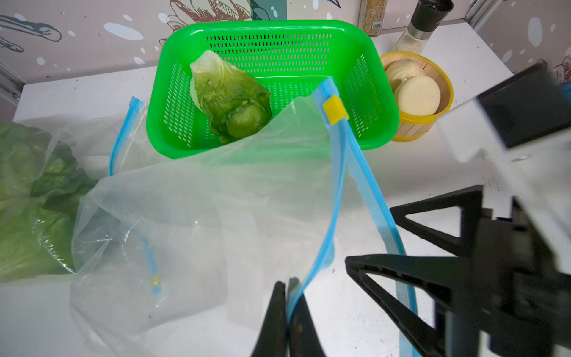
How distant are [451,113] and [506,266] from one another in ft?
0.254

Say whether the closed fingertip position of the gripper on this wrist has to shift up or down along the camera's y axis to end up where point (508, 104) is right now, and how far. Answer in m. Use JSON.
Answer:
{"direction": "up", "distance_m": 0.082}

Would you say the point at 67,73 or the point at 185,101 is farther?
the point at 67,73

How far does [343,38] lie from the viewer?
395mm

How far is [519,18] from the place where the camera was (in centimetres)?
52.3

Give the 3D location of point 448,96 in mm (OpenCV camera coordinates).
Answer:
(309, -137, 376)

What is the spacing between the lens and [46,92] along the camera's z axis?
0.420 meters

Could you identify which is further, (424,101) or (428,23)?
(428,23)

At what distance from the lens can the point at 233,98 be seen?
0.303 m

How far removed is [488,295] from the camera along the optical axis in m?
0.087

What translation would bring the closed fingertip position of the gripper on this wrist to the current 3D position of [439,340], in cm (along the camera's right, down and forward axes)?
(8.6, 3.6, 1.6)

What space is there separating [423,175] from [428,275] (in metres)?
0.334

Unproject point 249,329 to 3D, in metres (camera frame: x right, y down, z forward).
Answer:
(-0.048, 0.201, 0.277)

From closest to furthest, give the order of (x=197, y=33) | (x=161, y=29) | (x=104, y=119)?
(x=197, y=33)
(x=104, y=119)
(x=161, y=29)

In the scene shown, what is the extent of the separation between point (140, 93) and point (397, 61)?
54.0 cm

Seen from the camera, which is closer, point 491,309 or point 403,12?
point 491,309

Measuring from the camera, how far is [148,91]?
16.84 inches

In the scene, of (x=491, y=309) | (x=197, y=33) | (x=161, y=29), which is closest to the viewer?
(x=491, y=309)

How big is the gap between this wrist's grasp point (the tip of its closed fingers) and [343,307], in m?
0.252

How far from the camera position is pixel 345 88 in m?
0.433

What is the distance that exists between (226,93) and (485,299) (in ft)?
1.067

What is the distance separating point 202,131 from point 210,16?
0.263 meters

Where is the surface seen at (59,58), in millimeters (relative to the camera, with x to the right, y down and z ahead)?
(-494, -239, 439)

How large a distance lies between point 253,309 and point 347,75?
1.436 ft

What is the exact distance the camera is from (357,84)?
394 mm

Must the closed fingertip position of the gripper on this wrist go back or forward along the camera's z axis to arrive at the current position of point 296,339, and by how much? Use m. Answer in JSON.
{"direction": "back", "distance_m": 0.032}

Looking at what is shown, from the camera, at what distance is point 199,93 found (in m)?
0.311
